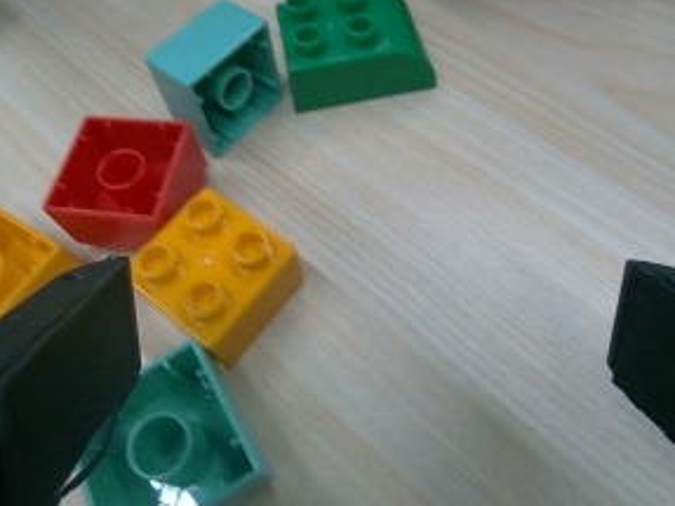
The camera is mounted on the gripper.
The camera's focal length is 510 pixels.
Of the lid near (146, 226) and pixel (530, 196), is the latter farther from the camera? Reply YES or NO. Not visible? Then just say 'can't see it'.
can't see it

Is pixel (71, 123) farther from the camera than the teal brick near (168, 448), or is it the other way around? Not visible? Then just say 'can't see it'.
Pixel (71, 123).

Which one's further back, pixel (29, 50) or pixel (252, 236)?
Pixel (29, 50).

